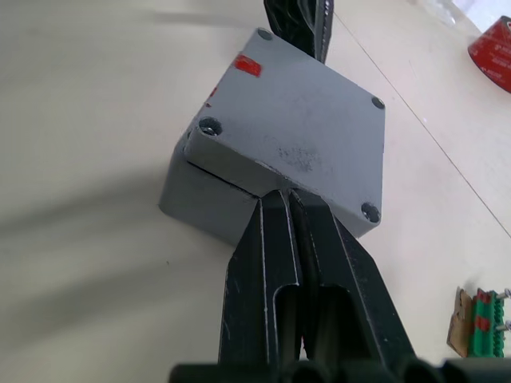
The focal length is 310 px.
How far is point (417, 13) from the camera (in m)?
0.477
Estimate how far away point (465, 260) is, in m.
0.213
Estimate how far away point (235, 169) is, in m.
0.103
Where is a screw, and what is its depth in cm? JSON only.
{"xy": [261, 32], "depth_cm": 14.4}
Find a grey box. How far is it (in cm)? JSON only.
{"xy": [283, 123], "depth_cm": 11.5}
